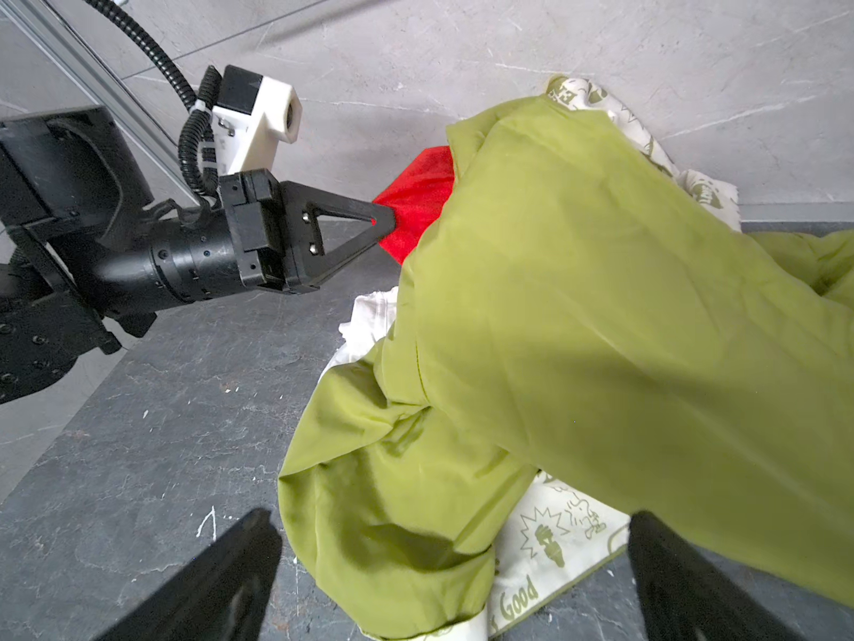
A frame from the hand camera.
<question>What's the forward offset of the large olive-green cloth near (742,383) from the fingertips along the tool axis?</question>
<answer>~0.081 metres.</answer>
<question>Whether the large olive-green cloth is to the gripper's right. Write 1 for yes and 0 for no.</question>
<answer>1</answer>
